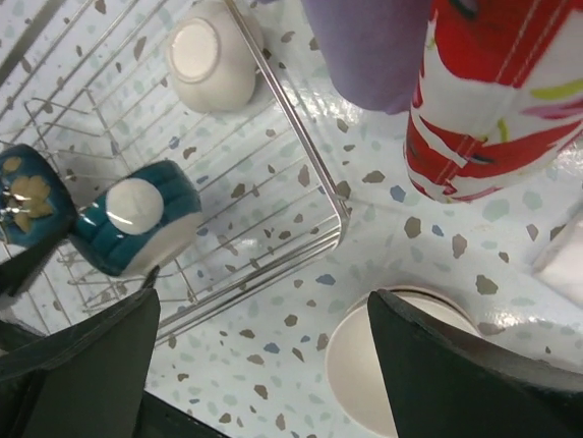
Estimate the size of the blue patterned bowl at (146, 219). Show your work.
Actual size ≈ 10.1 cm
Opposite edges: (90, 261), (192, 185)
Apparent size = sqrt((192 - 90)^2 + (261 - 185)^2) = 127 px
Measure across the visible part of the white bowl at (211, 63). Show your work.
Actual size ≈ 7.3 cm
Opposite edges: (172, 81), (244, 42)
Apparent size = sqrt((244 - 172)^2 + (81 - 42)^2) = 82 px
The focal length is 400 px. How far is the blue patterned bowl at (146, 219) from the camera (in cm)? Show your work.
Depth = focal length * actual size / apparent size = 400 * 10.1 / 127 = 31.8 cm
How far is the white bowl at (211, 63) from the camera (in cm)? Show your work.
Depth = focal length * actual size / apparent size = 400 * 7.3 / 82 = 35.6 cm
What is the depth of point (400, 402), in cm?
11.8
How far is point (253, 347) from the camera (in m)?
0.450
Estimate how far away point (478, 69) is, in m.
0.096
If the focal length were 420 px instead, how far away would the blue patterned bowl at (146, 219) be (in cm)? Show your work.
Depth = focal length * actual size / apparent size = 420 * 10.1 / 127 = 33.4 cm
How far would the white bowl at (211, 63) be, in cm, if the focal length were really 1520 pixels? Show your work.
Depth = focal length * actual size / apparent size = 1520 * 7.3 / 82 = 135.3 cm
